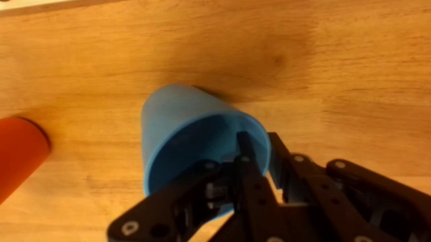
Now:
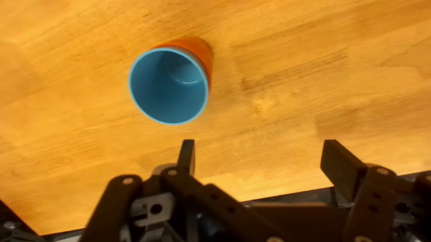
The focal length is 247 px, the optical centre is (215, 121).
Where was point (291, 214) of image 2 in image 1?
on the gripper
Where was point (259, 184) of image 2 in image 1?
out of view
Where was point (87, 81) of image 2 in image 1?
out of view
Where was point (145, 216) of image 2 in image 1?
on the gripper
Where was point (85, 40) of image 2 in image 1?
out of view
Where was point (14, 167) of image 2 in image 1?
out of view
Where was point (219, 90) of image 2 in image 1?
[61, 180]
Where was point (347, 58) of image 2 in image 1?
hidden
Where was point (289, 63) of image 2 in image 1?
[139, 175]
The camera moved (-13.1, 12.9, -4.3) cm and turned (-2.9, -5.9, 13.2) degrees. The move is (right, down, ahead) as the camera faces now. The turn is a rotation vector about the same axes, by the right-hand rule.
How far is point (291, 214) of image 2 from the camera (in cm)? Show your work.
Match in image 1: it moves with the camera, so can't triangulate
Estimated depth ≈ 9.1 cm
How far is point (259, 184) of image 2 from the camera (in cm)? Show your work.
Match in image 1: out of view, so can't triangulate
Estimated depth ≈ 41.7 cm
